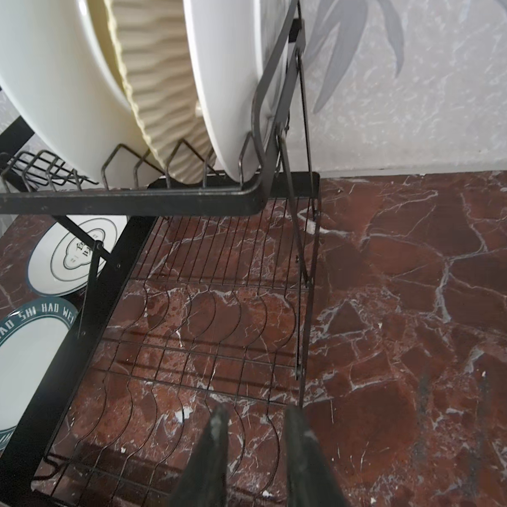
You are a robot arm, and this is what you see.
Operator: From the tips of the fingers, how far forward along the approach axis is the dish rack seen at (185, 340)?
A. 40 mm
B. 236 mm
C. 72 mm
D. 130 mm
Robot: B. 236 mm
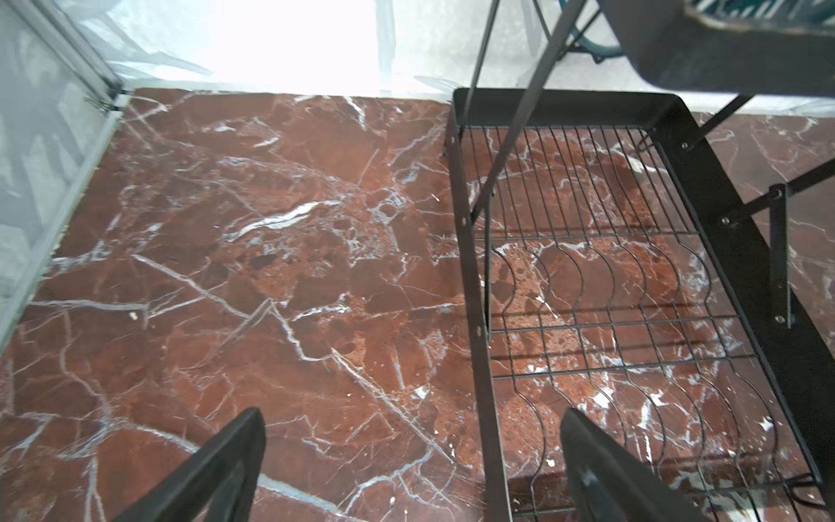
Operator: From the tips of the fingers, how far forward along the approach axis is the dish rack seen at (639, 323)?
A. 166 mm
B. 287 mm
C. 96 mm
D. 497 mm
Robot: A. 166 mm
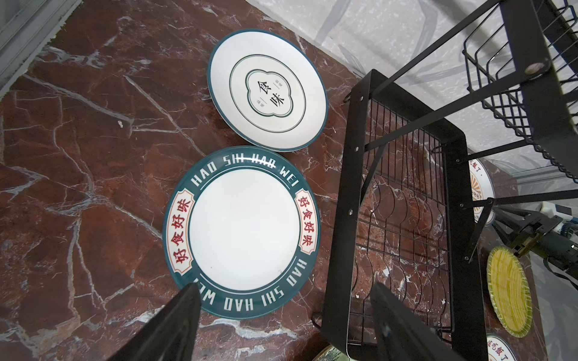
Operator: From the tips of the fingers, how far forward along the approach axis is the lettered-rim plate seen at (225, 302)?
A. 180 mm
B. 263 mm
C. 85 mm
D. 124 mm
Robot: C. 85 mm
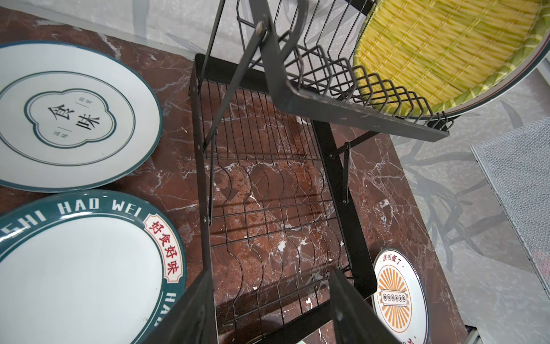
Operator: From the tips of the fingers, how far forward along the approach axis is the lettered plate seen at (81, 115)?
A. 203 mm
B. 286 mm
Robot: A. 203 mm
